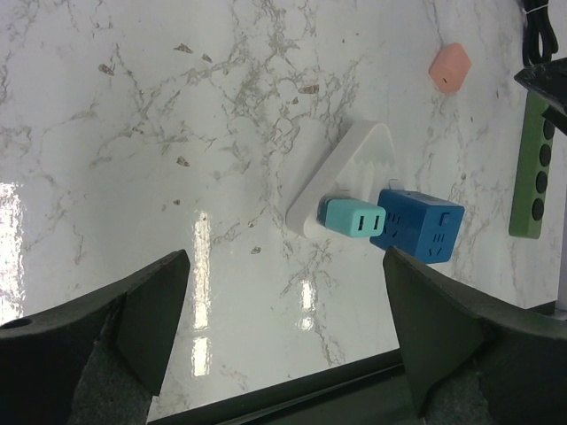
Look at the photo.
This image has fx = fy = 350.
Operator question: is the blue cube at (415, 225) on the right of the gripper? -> yes
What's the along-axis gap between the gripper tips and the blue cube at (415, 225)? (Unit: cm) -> 11.2
